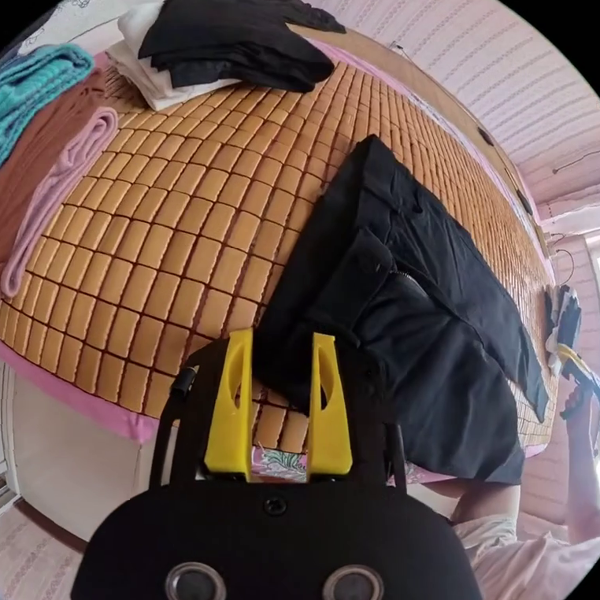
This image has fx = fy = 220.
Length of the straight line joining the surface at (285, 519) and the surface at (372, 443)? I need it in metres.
0.039
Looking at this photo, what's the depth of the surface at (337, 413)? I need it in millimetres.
73
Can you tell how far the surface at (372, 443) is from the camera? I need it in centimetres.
6.2
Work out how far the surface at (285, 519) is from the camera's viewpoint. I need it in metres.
0.035
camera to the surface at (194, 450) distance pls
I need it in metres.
0.054
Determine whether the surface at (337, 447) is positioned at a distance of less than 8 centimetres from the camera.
Yes
